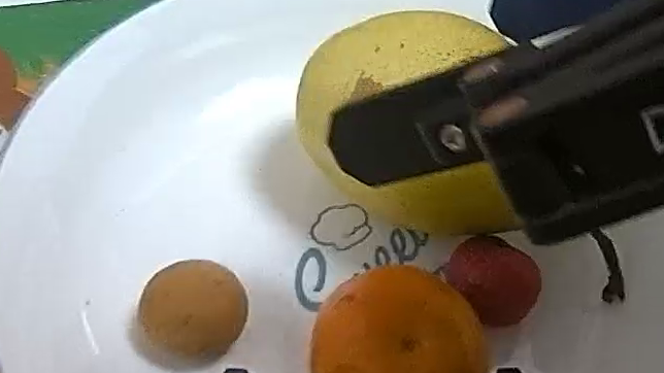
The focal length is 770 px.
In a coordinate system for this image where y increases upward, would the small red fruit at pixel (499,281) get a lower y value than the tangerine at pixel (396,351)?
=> no
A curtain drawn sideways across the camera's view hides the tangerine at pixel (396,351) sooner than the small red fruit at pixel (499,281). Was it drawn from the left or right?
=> left
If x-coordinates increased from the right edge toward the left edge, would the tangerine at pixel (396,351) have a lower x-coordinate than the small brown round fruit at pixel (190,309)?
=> yes
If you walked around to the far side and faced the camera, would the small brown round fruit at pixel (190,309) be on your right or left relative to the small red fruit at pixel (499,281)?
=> right
